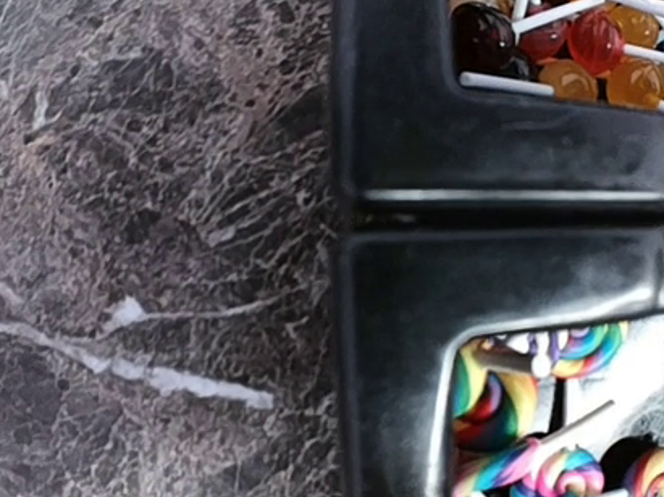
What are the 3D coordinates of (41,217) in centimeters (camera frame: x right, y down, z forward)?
(-7.3, -0.8, 12.7)

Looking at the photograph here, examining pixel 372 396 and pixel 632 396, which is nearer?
pixel 372 396

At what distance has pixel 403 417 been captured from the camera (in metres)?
0.053

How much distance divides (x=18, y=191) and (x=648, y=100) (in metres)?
0.156

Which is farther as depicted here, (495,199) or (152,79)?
(152,79)

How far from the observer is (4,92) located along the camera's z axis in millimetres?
124

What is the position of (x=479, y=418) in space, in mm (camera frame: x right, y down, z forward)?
(33, 40, 121)

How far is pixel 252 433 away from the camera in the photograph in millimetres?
134

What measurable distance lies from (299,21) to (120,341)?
3.51 inches

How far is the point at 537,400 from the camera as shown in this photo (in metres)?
0.123

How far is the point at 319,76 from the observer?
0.128 metres

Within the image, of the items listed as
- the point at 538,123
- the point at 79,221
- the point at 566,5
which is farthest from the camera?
the point at 79,221

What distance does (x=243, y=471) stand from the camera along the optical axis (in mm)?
134

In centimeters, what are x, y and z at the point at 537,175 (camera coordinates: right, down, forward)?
(2.0, -0.7, 5.1)

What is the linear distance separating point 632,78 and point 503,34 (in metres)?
0.035

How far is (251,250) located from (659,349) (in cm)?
11.0

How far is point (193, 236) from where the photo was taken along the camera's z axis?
12.9cm

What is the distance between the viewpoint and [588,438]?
127 millimetres

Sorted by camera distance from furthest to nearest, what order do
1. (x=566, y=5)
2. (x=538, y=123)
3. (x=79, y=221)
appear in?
(x=79, y=221) > (x=566, y=5) > (x=538, y=123)

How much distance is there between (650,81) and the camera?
11.0 cm

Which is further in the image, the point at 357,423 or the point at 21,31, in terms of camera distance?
the point at 21,31

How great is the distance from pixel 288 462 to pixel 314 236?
0.190ft

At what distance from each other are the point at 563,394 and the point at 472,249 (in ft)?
0.306
